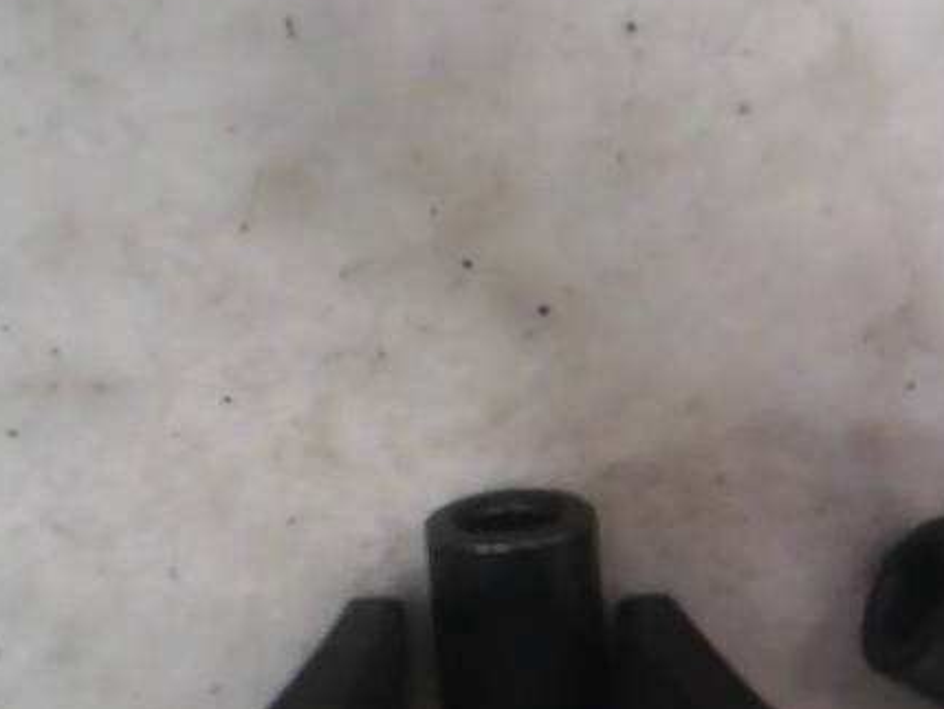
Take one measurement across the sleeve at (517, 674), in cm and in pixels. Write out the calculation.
True span ~ 1.7 cm
Edge pixels: (438, 682), (609, 665)
Span in pixels = sqrt((609 - 438)**2 + (682 - 665)**2) = 172 px
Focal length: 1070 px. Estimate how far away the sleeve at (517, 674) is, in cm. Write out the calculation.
Distance = focal length * true span / span in pixels = 1070 * 1.7 / 172 = 10.6 cm
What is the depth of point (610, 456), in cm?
11.6
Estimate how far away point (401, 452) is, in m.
0.116
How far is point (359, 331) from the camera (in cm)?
11.4
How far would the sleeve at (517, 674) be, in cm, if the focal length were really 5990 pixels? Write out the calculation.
Distance = focal length * true span / span in pixels = 5990 * 1.7 / 172 = 59.2 cm
